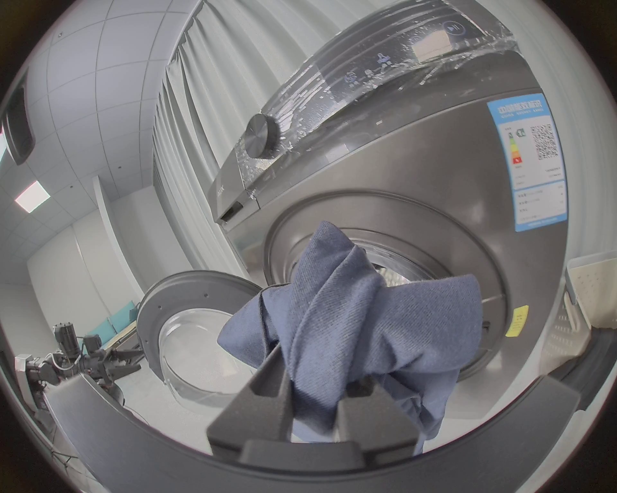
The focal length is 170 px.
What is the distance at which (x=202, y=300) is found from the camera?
323 millimetres

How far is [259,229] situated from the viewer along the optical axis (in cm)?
30.4

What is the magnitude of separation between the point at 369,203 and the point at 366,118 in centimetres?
8.4

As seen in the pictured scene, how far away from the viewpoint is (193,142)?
1074 mm

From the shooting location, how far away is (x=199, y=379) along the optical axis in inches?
13.26

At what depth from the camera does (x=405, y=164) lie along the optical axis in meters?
0.124

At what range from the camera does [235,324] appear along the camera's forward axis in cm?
10.2

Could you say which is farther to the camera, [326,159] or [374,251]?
[374,251]

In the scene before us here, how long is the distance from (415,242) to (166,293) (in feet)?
1.534

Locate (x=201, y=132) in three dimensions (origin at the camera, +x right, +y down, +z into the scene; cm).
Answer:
(-84.2, -89.2, 101.3)

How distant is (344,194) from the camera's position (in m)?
0.180

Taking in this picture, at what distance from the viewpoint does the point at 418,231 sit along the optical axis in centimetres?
15.1

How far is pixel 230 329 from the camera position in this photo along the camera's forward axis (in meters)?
0.103

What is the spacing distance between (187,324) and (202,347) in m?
0.071

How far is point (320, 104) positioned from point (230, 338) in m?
0.214

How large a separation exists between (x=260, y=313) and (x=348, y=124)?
170mm

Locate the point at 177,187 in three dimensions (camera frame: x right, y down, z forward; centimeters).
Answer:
(-142.2, -63.2, 146.9)

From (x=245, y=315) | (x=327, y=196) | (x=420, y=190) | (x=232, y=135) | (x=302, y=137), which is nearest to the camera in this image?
(x=245, y=315)

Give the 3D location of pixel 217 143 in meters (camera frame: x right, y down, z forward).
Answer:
(-0.650, -0.730, 0.982)

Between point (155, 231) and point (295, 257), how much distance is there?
12.049 ft

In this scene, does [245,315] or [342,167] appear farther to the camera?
[342,167]

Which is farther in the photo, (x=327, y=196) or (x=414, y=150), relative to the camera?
(x=327, y=196)

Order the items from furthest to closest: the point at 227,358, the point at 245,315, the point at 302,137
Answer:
the point at 227,358, the point at 302,137, the point at 245,315
